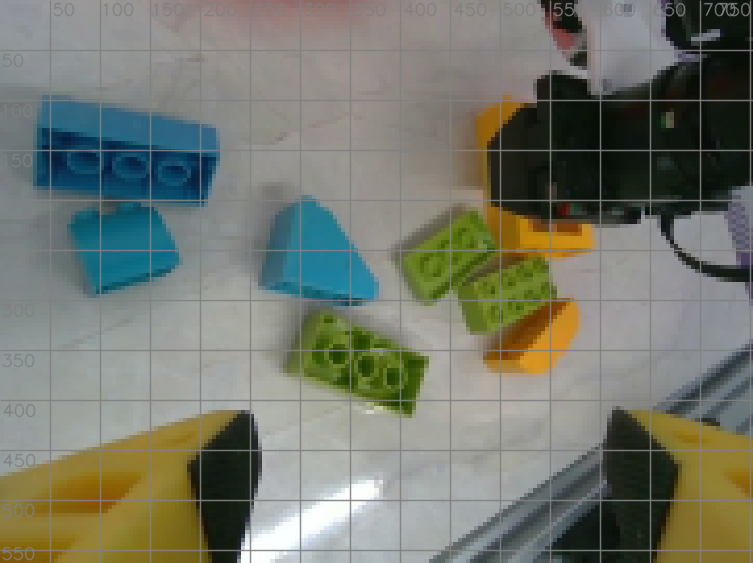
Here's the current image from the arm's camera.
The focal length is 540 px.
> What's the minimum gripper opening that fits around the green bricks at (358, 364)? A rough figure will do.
3 cm
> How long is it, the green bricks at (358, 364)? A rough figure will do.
7 cm
